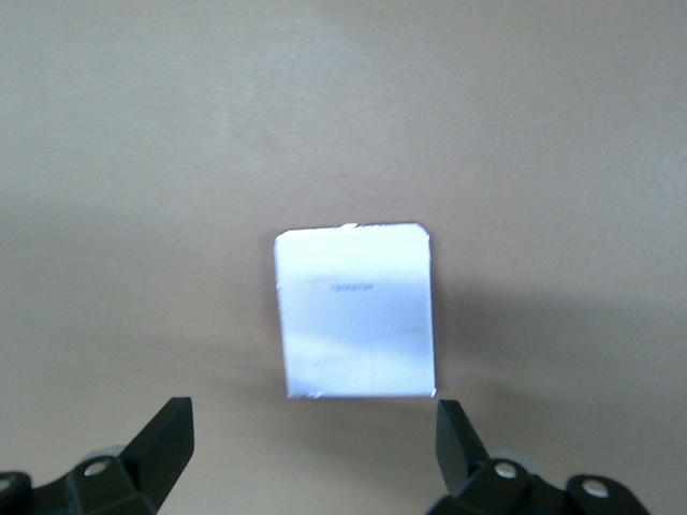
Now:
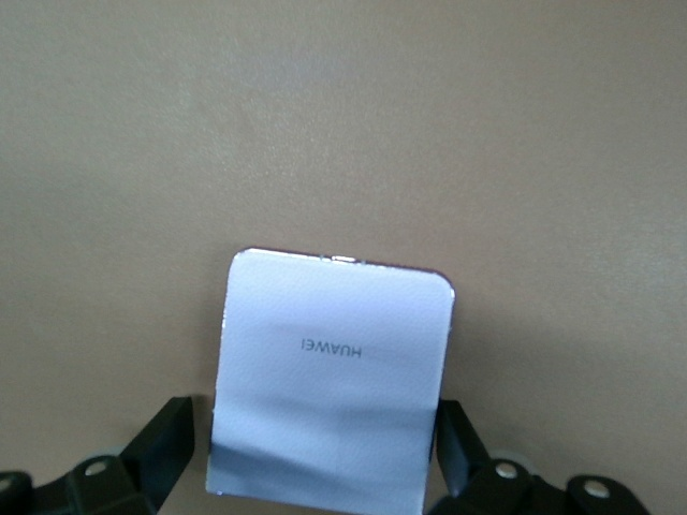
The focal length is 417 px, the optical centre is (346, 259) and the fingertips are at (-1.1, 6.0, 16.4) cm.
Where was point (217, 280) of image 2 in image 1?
[268, 256]
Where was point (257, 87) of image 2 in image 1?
[273, 112]
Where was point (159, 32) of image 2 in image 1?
[197, 85]
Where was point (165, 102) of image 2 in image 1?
[211, 134]
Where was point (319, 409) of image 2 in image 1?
[351, 330]
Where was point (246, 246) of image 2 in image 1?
[284, 229]
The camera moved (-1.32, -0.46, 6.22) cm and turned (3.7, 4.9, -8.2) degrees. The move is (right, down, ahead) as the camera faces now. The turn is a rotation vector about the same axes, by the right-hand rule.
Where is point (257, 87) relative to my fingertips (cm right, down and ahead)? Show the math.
In image 1: (273, 112)
Lens distortion: small
Without the rotation = (273, 112) rotated by (-3.7, -4.9, 8.2) degrees = (258, 128)
Disparity in y = 128 - 87 = 41 px
Pixels from centre = 128 - 259 = -131 px
Depth = (focal length · move down - pixels from centre · move ahead) / disparity = (417 · (-0.46) - (-131) · 6.22) / 41 = (-191.82 - (-814.82)) / 41 = 623 / 41 = 15.2 cm
Right of the camera = (x - centre x) · depth / focal length = (257 - 346) · 15.2 / 417 = -3.2 cm
Down from the camera = (y - centre y) · depth / focal length = (87 - 259) · 15.2 / 417 = -6.3 cm
Offset = (right, down, depth) - fingertips = (-3.2, -6.3, 15.2) - (-1.1, 6.0, 16.4) = (-2.1, -12.3, -1.2) cm
Would closing now pinch that exact spot? no
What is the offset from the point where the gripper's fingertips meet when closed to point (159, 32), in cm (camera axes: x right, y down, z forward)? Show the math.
In image 1: (197, 85)
Lens distortion: small
Without the rotation = (197, 85) rotated by (-3.7, -4.9, 8.2) degrees = (185, 89)
Disparity in y = 89 - 32 = 57 px
Pixels from centre = 89 - 259 = -170 px
Depth = (focal length · move down - pixels from centre · move ahead) / disparity = (417 · (-0.46) - (-170) · 6.22) / 57 = (-191.82 - (-1057.4)) / 57 = 865.58 / 57 = 15.2 cm
Right of the camera ≈ -6.9 cm
Down from the camera ≈ -8.4 cm
Offset = (right, down, depth) - fingertips = (-6.9, -8.4, 15.2) - (-1.1, 6.0, 16.4) = (-5.8, -14.4, -1.2) cm
Would closing now pinch that exact spot? no
